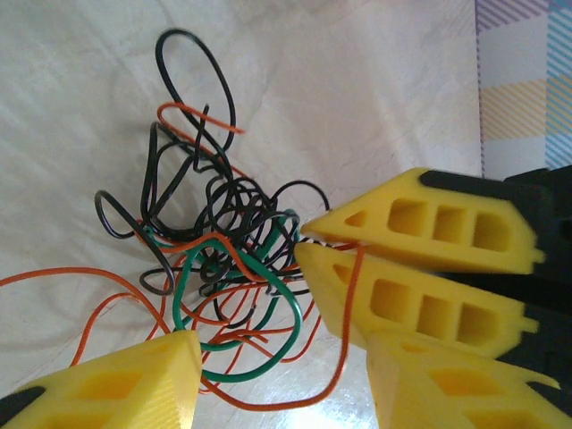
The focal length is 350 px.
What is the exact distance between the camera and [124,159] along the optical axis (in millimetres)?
142

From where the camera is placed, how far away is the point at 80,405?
6.0 cm

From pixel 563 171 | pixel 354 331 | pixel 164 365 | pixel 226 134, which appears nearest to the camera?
pixel 164 365

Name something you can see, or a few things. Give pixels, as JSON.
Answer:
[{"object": "tangled cables", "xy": [223, 241]}]

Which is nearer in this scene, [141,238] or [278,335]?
[141,238]

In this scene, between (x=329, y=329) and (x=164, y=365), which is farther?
(x=329, y=329)

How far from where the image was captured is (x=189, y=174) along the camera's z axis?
16.5 centimetres

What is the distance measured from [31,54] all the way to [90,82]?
0.019 metres

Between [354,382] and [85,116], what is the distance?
0.901ft

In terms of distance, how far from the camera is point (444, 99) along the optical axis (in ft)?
1.358

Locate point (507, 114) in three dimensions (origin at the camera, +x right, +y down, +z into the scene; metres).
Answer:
(0.371, -0.165, 0.569)

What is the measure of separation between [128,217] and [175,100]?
0.190 ft

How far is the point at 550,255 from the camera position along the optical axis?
0.096m

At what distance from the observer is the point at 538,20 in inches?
19.81

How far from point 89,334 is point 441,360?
0.127 m

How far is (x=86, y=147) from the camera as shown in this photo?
0.431ft

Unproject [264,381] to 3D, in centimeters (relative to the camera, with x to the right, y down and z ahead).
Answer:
(-1.0, 10.0, 21.1)

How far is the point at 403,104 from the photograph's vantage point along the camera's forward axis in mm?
331
